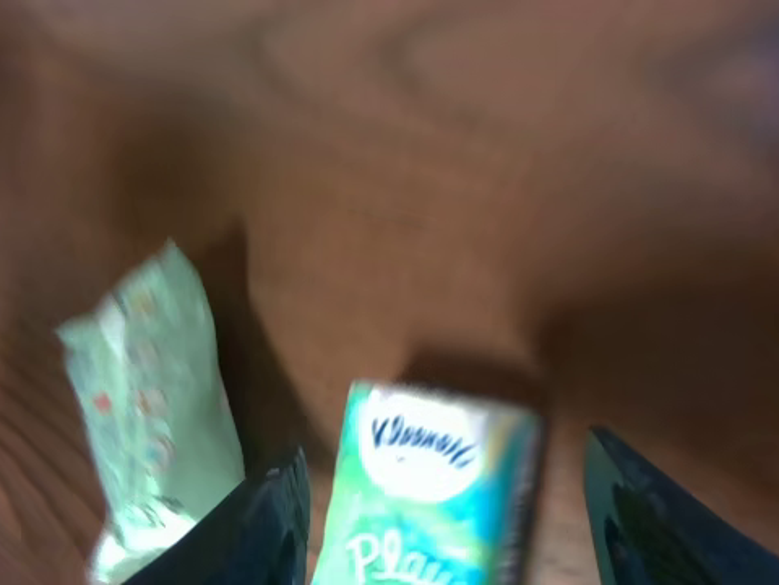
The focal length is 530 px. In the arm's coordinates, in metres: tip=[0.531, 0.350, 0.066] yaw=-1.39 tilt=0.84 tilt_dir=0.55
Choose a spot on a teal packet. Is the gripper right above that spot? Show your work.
Teal packet: at (438, 449)
Going straight down, the gripper lands at: (494, 482)
Offset right in the picture ≈ -0.014 m
Offset up in the picture ≈ 0.009 m
Picture right, in the arm's axes = (cos(yaw), sin(yaw)) = (cos(-1.39), sin(-1.39)) = (0.180, -0.984)
Picture up, in the arm's axes = (-sin(yaw), cos(yaw)) = (0.984, 0.180)
Move = offset right · picture right + offset up · picture up = -0.014 · (0.180, -0.984) + 0.009 · (0.984, 0.180) = (0.006, 0.015) m
New position = tip + move = (0.531, 0.350) + (0.006, 0.015) = (0.537, 0.365) m
Distance to move = √(0.006² + 0.015²) = 0.016 m
Lined up (within 0.02 m)? 0.016 < 0.02, so yes
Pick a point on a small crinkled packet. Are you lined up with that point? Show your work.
Small crinkled packet: at (142, 368)
Going straight down, the gripper lands at: (494, 482)
Offset right in the picture ≈ -0.119 m
Offset up in the picture ≈ 0.035 m
Picture right, in the arm's axes = (cos(yaw), sin(yaw)) = (cos(-1.39), sin(-1.39)) = (0.180, -0.984)
Picture up, in the arm's axes = (-sin(yaw), cos(yaw)) = (0.984, 0.180)
Move = offset right · picture right + offset up · picture up = -0.119 · (0.180, -0.984) + 0.035 · (0.984, 0.180) = (0.013, 0.123) m
New position = tip + move = (0.531, 0.350) + (0.013, 0.123) = (0.544, 0.473) m
Distance to move = √(0.013² + 0.123²) = 0.124 m
Lined up (within 0.02 m)? 0.124 ≥ 0.02, so no
